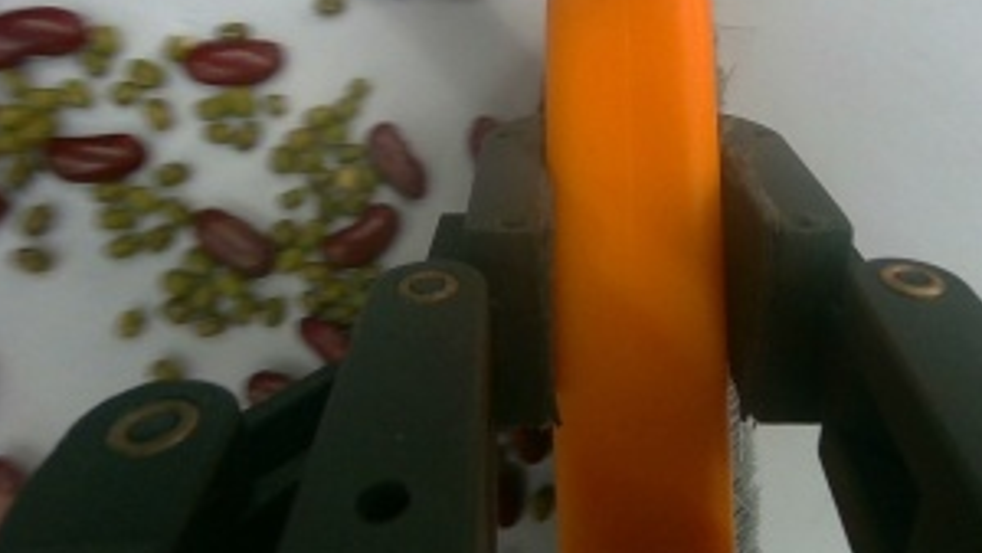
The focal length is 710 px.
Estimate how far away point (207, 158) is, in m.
0.12
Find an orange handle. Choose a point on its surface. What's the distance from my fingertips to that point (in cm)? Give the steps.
Where the fingertips would meet: at (631, 224), depth ≈ 11.2 cm
Orange handle: at (646, 518), depth ≈ 7.7 cm
Ahead = object depth - fingertip depth = 7.7 - 11.2 = -3.5 cm
Right of the fingertips ≈ -0.1 cm
Down from the fingertips ≈ 3.0 cm
Total distance = sqrt(ahead^2 + right^2 + down^2) = sqrt((-3.5)^2 + (-0.1)^2 + 3.0^2) = 4.6 cm
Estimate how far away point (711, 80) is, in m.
0.08
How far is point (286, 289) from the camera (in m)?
0.12
